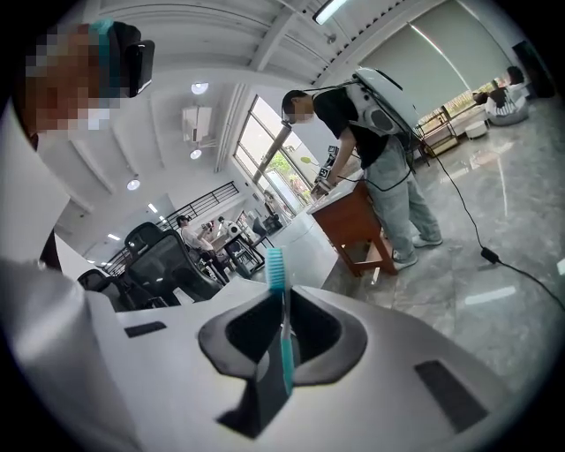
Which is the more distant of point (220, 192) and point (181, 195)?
That's point (220, 192).
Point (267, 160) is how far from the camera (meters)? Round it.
5.1 m, roughly.
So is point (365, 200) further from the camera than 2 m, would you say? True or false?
False.
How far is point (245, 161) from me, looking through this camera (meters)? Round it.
I'd say 6.1 m.
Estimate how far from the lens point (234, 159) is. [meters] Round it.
About 6.4 m.
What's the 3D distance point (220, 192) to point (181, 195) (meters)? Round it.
Straight line: 2.0 m.
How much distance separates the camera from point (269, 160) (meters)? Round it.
It's 5.1 m away.
